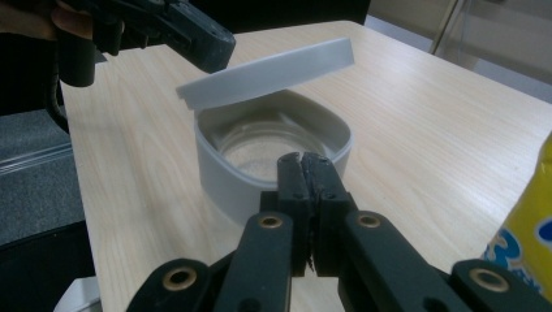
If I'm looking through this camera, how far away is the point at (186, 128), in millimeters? Somewhere near 312 mm.
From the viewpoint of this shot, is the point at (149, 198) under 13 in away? yes
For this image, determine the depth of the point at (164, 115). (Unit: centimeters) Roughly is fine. Its depth is about 33 cm.
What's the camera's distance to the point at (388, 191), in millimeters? I'd say 258 mm.
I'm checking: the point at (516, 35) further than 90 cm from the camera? yes
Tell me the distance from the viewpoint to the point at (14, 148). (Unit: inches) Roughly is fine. Maybe 48 in.
